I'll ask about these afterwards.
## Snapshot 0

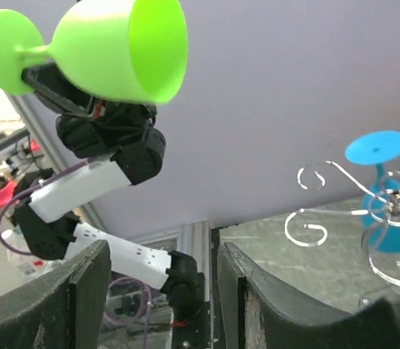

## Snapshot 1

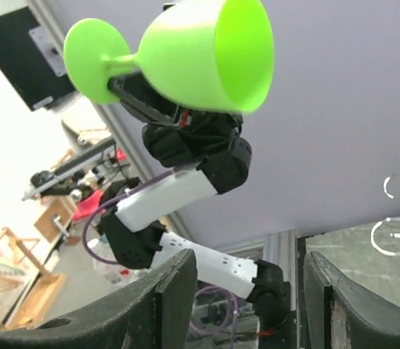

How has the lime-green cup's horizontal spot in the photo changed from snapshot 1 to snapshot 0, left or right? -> left
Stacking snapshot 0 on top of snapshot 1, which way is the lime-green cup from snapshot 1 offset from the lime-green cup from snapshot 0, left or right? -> right
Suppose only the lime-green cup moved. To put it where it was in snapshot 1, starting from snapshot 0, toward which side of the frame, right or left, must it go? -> right
